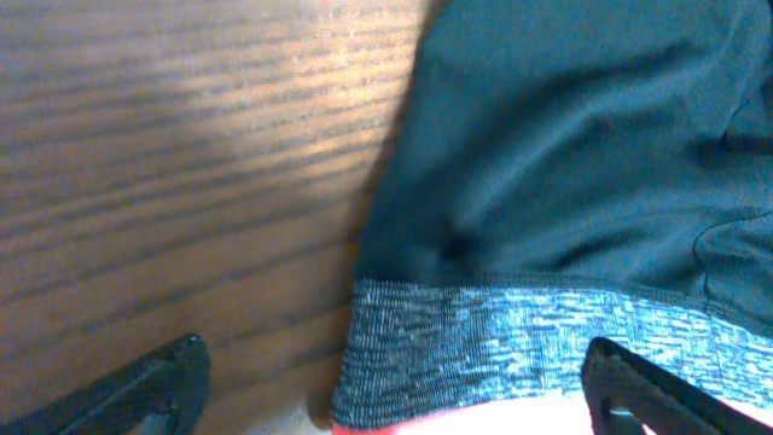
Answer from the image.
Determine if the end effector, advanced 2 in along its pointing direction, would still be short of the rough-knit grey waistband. No.
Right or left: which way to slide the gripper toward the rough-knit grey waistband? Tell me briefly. For alignment with the rough-knit grey waistband, the direction of travel is right.
